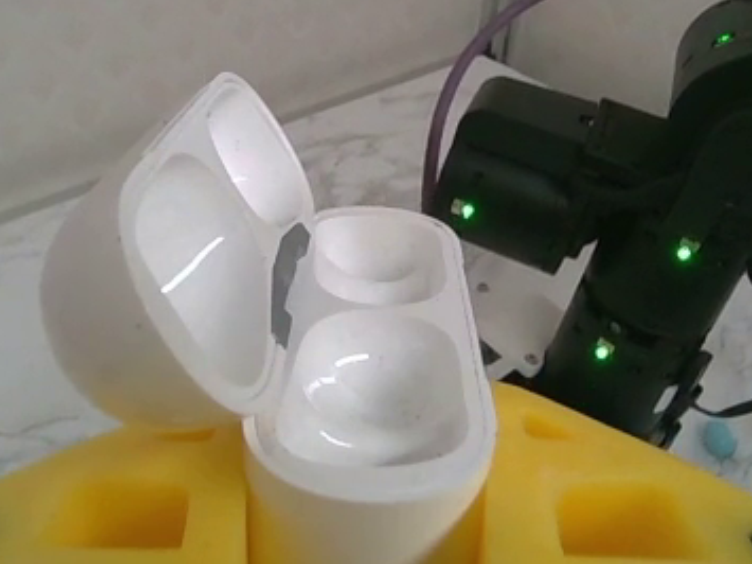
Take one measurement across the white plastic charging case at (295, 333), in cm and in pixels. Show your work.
Physical size ≈ 3.8 cm
Endpoints: (94, 188), (484, 469)
Size in the image = √((484 − 94)² + (469 − 188)²) = 481 px
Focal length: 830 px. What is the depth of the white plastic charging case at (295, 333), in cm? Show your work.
Distance = focal length × physical size / size in the image = 830 × 3.8 / 481 = 6.6 cm
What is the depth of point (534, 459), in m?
0.071
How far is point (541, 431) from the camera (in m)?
0.078
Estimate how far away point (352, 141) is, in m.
0.766
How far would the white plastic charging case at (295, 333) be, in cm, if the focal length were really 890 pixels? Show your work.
Distance = focal length × physical size / size in the image = 890 × 3.8 / 481 = 7.0 cm
